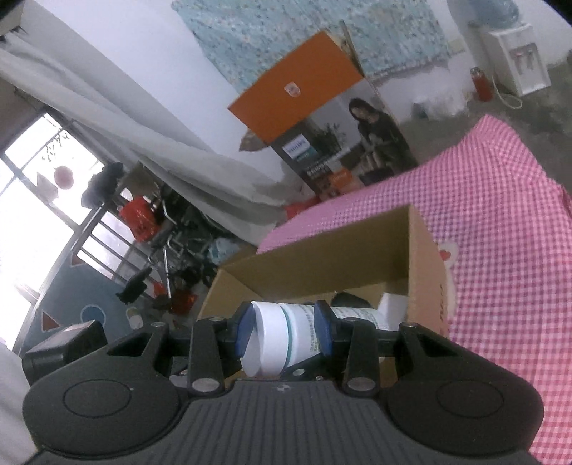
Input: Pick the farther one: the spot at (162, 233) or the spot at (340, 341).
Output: As for the spot at (162, 233) and the spot at (340, 341), the farther away is the spot at (162, 233).
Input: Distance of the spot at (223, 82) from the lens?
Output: The camera sees the spot at (223, 82) at a depth of 4.5 ft.
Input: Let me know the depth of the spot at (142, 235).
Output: The estimated depth of the spot at (142, 235) from the camera is 5.6 ft.
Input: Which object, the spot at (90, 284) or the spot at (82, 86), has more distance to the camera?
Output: Looking at the spot at (90, 284) and the spot at (82, 86), the one further back is the spot at (90, 284).
